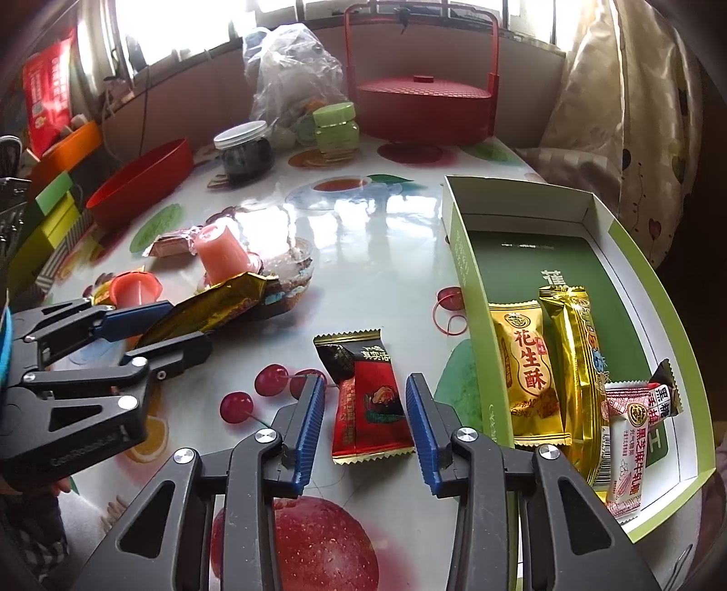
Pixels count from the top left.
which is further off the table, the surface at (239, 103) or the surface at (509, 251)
It's the surface at (239, 103).
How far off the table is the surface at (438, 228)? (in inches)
It's 0.0 inches up.
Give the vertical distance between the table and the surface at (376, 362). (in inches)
Its height is 0.7 inches.
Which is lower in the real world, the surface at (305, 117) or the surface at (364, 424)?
It's the surface at (364, 424).
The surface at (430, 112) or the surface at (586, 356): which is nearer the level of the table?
It's the surface at (586, 356).
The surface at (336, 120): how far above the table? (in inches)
Its height is 1.8 inches.
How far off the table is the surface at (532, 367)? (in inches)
Its height is 0.9 inches.
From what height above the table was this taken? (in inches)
The camera is at 5.1 inches.
